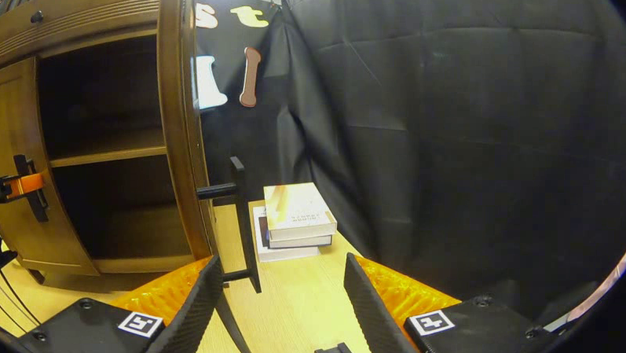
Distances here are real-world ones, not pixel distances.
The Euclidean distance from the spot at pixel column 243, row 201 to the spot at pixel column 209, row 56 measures 109 centimeters.
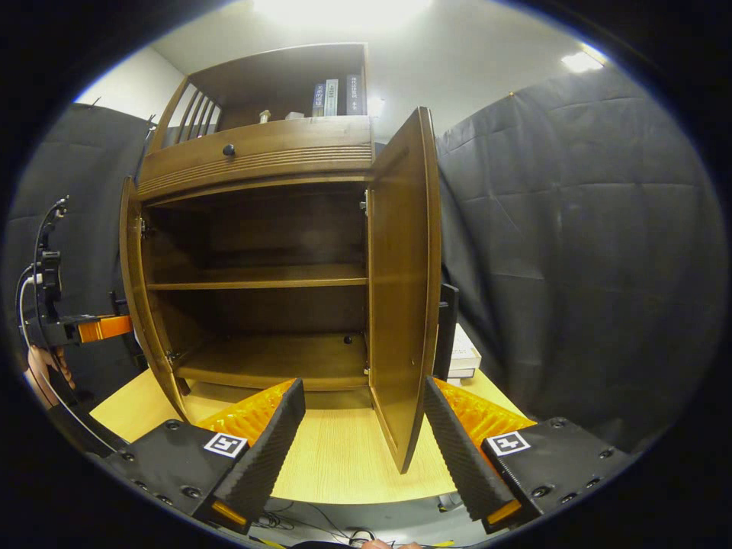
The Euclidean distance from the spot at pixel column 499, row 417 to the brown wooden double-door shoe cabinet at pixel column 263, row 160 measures 52 centimeters.
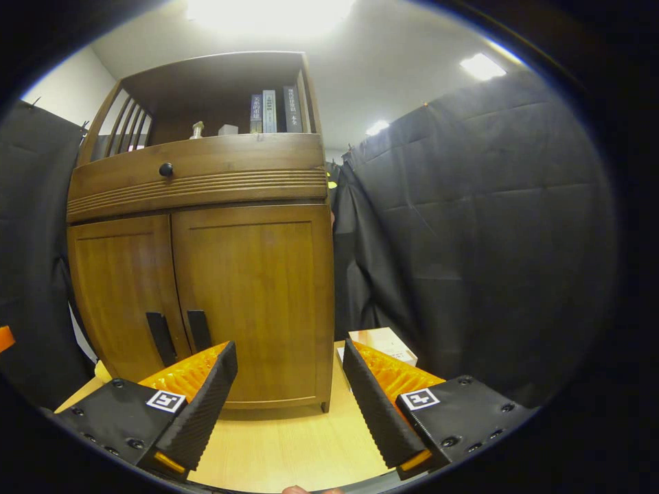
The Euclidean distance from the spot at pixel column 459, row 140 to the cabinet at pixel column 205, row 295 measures 110 centimeters.
